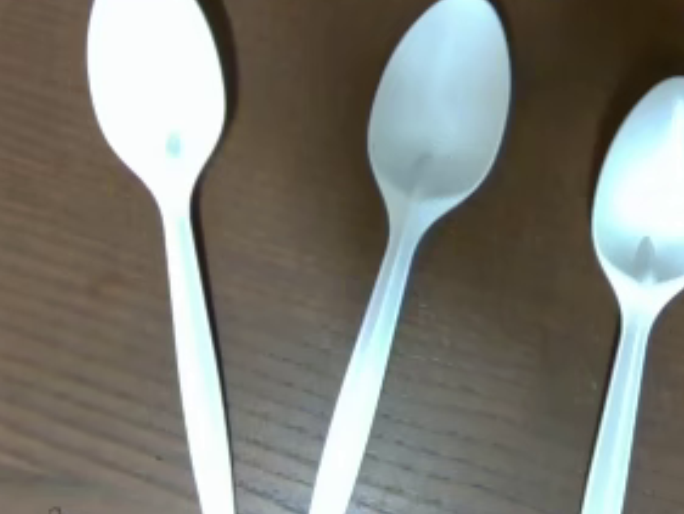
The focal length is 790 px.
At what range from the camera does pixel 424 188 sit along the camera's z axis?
0.23m

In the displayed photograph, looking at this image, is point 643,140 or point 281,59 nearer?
point 643,140

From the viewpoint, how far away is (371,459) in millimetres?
233

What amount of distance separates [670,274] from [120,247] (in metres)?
0.16

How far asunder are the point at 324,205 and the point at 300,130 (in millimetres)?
23

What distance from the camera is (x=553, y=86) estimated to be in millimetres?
228

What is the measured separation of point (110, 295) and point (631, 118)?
0.522 feet

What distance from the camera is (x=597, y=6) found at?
227 mm

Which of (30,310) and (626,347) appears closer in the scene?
(626,347)

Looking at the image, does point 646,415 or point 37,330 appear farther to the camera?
point 37,330

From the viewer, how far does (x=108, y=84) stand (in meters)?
0.24

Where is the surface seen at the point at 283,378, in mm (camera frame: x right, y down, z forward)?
(-16, 36, 237)

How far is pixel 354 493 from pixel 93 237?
0.11m

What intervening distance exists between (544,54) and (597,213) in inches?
1.96

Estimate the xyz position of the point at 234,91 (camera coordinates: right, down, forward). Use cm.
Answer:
(-3.0, -4.8, 24.1)

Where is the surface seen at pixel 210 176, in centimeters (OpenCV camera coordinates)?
(-3.7, -2.3, 24.1)

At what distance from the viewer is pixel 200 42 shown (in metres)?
0.23

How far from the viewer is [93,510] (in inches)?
9.60

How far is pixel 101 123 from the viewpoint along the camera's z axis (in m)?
0.24

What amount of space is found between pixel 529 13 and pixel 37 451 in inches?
7.64

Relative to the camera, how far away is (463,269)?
0.23 meters
